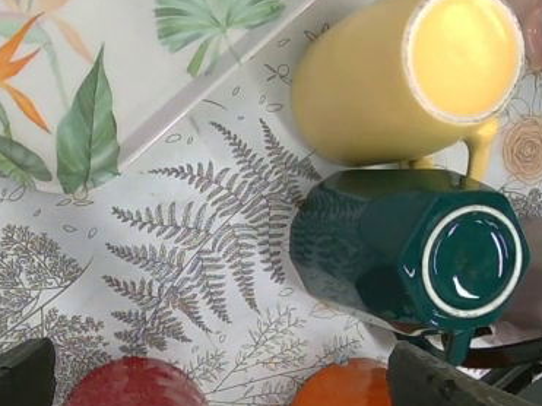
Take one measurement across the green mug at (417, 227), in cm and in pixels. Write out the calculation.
Actual size ~ 7.4 cm
Edges: (372, 321), (445, 171)
Apparent size = sqrt((445 - 372)**2 + (321 - 171)**2) = 167 px
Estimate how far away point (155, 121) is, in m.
0.307
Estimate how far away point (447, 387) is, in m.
0.109
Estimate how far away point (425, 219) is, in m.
0.228
